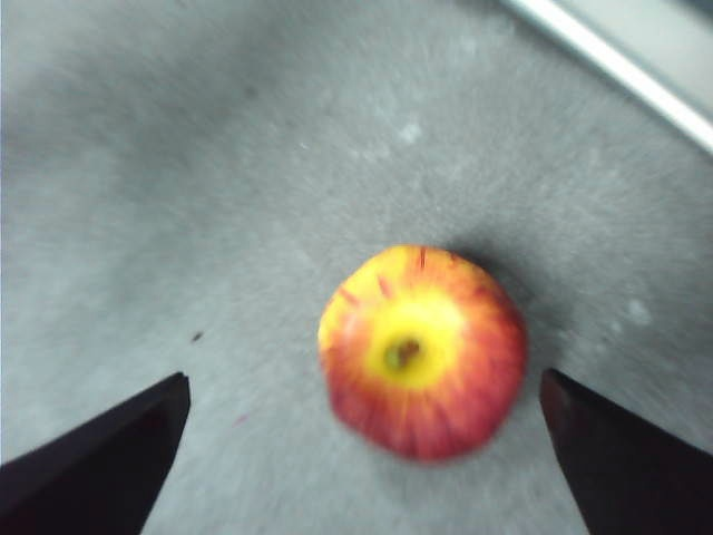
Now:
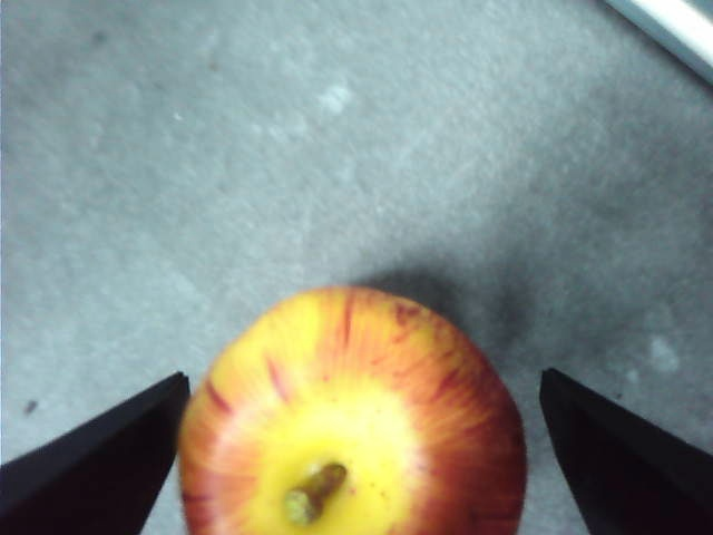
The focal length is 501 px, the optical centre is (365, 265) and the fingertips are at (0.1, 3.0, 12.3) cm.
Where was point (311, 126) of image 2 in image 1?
[392, 152]
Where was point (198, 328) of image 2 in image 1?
[311, 286]
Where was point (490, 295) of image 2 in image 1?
[515, 269]
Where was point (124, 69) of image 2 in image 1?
[267, 113]
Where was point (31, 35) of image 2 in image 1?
[204, 89]
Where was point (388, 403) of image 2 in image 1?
[445, 300]
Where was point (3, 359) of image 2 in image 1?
[179, 304]
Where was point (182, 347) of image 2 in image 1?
[300, 299]
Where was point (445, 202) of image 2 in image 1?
[484, 204]
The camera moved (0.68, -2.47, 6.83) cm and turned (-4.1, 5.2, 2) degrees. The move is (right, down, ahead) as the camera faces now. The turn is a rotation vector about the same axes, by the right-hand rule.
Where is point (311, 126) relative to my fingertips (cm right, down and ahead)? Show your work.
In image 1: (392, 152)
Lens distortion: small
Without the rotation = (392, 152) rotated by (4.1, -5.2, -2) degrees = (342, 114)
Parallax in x = 342 − 311 = 31 px
Pixels from centre = 342 − 365 = -23 px
Depth = (focal length × move right − pixels from centre × move ahead) / parallax = (501 × 0.68 − (-23) × 6.83) / 31 = (340.68 − (-157.09)) / 31 = 497.77 / 31 = 16.1 cm
Right of the camera = (x − centre x) × depth / focal length = (311 − 365) × 16.1 / 501 = -1.7 cm
Down from the camera = (y − centre y) × depth / focal length = (126 − 265) × 16.1 / 501 = -4.5 cm
From the fingertips = (right, down, depth) − fingertips = (-1.7, -4.5, 16.1) − (0.1, 3.0, 12.3) = (-1.8, -7.5, 3.8) cm
Is that point where the fingertips would close? no
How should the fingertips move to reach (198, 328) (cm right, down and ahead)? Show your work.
In image 1: (311, 286)
Lens distortion: small
Without the rotation = (311, 286) rotated by (4.1, -5.2, -2) degrees = (265, 253)
Parallax in y = 253 − 328 = -75 px
Pixels from centre = 253 − 265 = -12 px
Depth = (focal length × move down − pixels from centre × move ahead) / parallax = (501 × (-2.47) − (-12) × 6.83) / (-75) = (-1237.47 − (-81.96)) / (-75) = -1155.51 / (-75) = 15.4 cm
Right of the camera = (x − centre x) × depth / focal length = (198 − 365) × 15.4 / 501 = -5.1 cm
Down from the camera = (y − centre y) × depth / focal length = (328 − 265) × 15.4 / 501 = 1.9 cm
From the fingertips = (right, down, depth) − fingertips = (-5.1, 1.9, 15.4) − (0.1, 3.0, 12.3) = (-5.2, -1.1, 3.1) cm
Is that point where the fingertips would close? no
